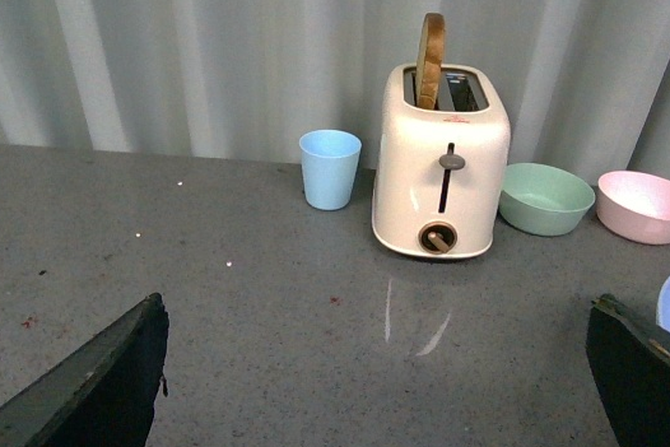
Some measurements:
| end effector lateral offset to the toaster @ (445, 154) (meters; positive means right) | 0.101 |
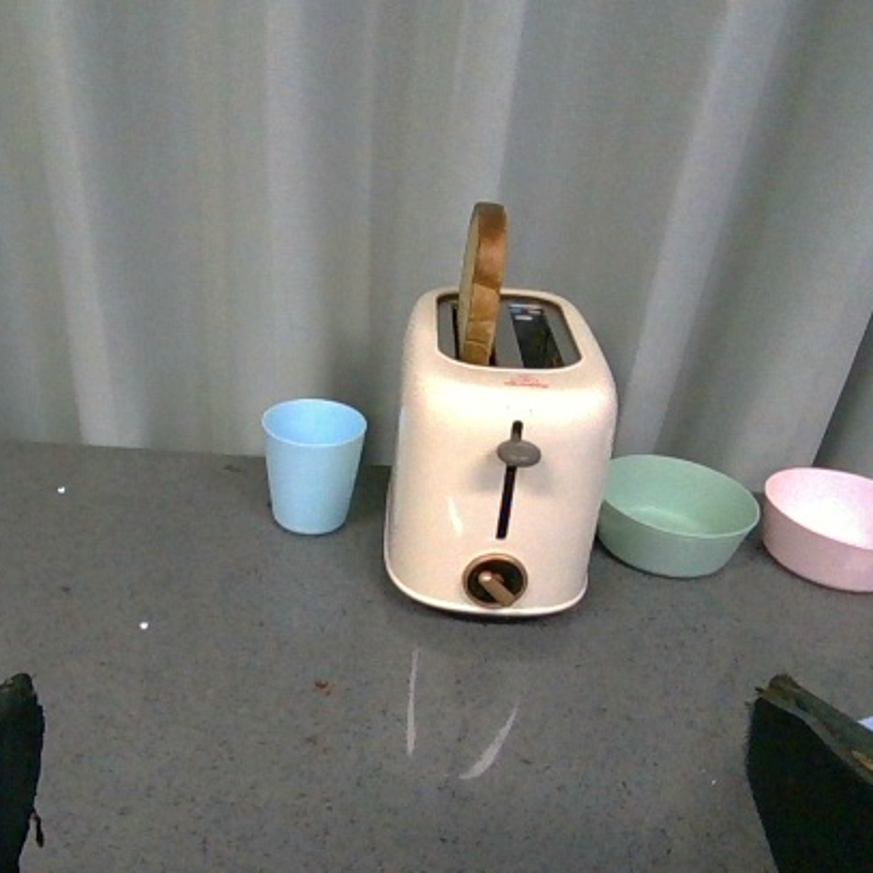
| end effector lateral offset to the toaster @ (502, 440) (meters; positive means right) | 0.099 |
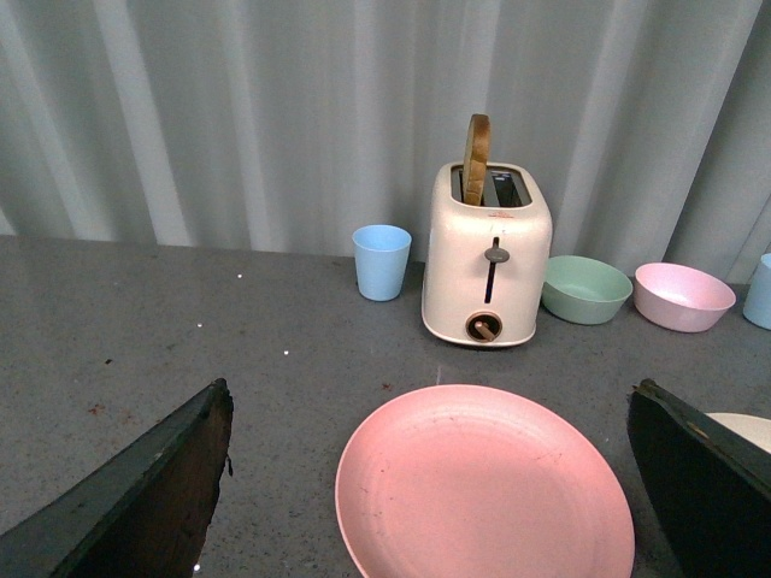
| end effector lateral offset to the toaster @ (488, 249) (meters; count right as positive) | 0.095 |
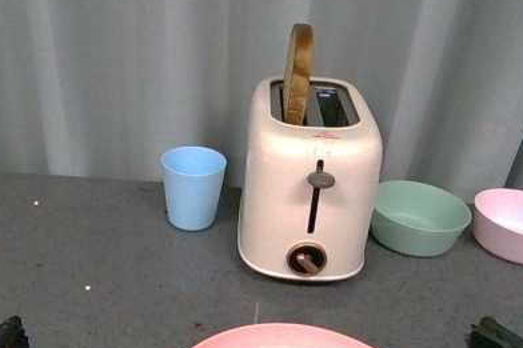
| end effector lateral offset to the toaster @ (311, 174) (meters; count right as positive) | 0.095 |
